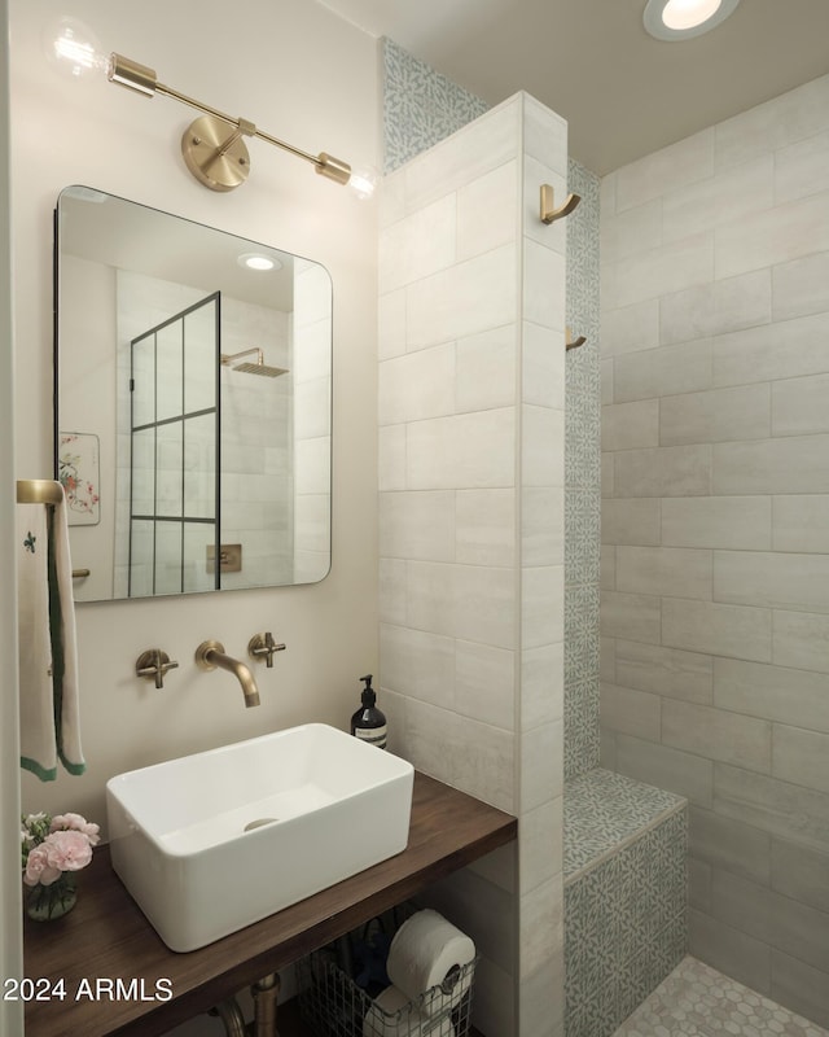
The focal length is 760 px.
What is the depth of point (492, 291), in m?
1.662
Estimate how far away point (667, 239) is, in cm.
246.8
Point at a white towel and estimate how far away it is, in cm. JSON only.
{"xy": [48, 642], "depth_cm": 111.8}
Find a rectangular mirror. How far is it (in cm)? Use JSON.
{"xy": [191, 405], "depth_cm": 162.6}
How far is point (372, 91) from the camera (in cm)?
194.9
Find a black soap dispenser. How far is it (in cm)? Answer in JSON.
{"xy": [369, 718], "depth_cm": 181.4}
